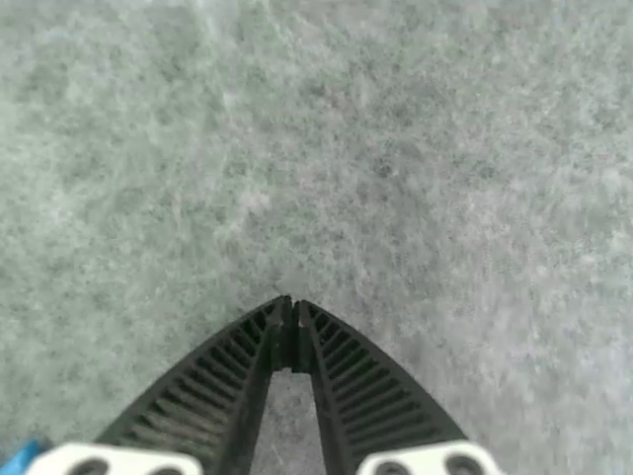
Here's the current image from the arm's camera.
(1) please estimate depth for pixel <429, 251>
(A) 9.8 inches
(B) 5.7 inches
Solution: (B)
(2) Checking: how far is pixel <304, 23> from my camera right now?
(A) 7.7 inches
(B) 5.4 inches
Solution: (B)
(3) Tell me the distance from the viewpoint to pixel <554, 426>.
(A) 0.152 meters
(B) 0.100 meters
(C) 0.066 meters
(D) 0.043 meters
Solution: (A)
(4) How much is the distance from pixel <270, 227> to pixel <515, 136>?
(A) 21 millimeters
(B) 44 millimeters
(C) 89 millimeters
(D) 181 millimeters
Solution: (C)
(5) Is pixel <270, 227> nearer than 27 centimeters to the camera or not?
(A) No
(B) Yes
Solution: (B)
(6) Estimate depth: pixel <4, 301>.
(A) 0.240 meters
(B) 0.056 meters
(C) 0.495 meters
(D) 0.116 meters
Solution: (D)
